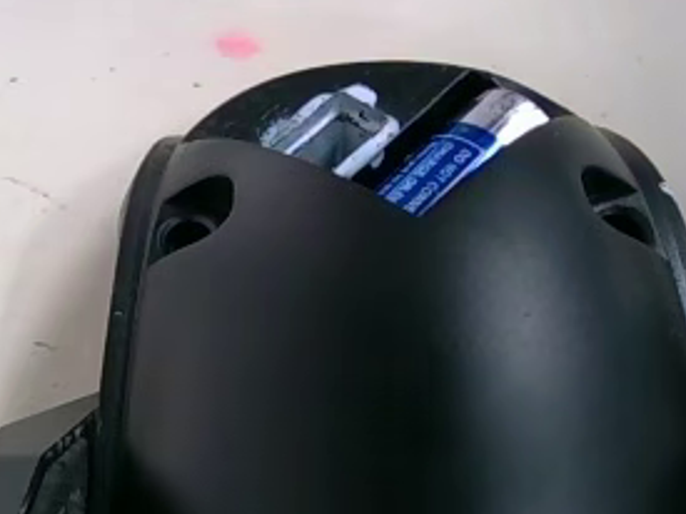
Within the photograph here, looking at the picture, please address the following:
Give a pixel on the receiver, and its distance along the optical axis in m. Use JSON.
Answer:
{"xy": [333, 130], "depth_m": 0.105}

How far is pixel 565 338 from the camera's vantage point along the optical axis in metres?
0.086

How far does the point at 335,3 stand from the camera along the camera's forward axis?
0.146m

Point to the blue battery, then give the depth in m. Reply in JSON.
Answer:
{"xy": [447, 155], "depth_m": 0.100}

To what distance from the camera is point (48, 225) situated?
123mm

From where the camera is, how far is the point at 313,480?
3.04 inches

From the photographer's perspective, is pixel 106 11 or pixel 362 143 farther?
pixel 106 11

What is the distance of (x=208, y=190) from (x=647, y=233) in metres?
0.045

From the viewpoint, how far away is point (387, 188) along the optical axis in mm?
96

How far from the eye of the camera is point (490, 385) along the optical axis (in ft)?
0.270

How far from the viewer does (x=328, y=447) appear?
3.10 inches

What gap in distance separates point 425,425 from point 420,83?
45mm

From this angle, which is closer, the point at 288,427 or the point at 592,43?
the point at 288,427

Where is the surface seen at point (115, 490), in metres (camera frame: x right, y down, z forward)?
(-0.019, 0.020, 0.081)

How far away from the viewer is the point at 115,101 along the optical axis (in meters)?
0.134

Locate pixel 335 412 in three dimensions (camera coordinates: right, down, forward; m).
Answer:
(-0.001, 0.013, 0.080)

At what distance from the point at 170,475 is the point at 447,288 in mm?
29
